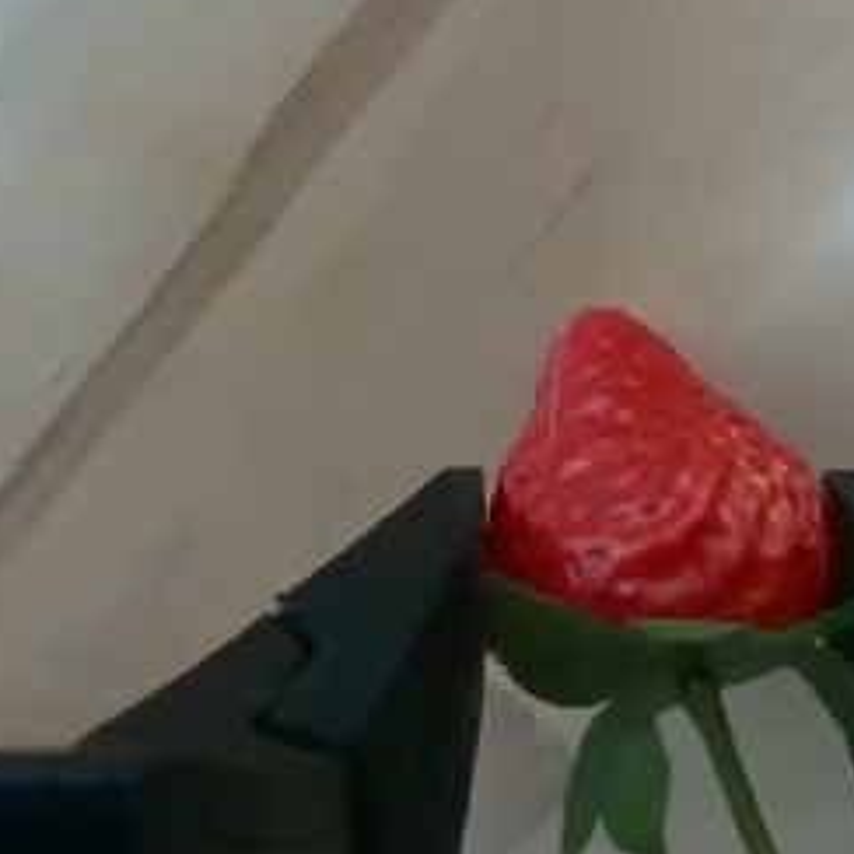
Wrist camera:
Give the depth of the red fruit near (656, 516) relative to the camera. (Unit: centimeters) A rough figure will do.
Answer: 9 centimeters
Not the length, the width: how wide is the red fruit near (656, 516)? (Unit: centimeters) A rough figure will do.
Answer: 3 centimeters
